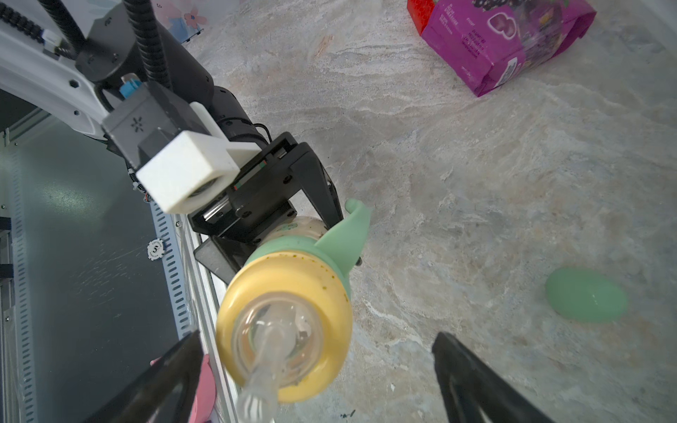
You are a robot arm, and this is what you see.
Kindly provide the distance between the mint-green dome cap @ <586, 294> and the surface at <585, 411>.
around 13.7 centimetres
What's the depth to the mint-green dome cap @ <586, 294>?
around 26.7 centimetres
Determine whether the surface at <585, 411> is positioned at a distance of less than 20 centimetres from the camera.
no
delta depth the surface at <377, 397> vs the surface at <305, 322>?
around 24.1 centimetres
